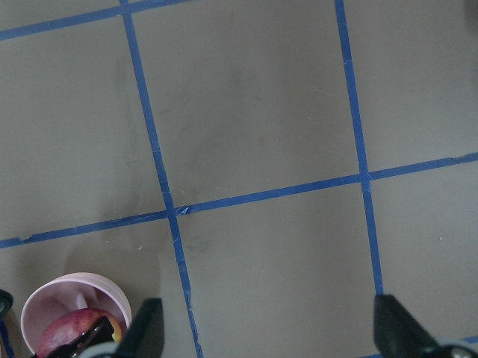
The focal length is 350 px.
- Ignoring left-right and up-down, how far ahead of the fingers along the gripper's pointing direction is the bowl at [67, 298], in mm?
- About 243 millimeters along the axis.
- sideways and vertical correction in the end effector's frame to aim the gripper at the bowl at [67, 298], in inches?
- The gripper should go 8.7 inches to the left and 4.4 inches down.
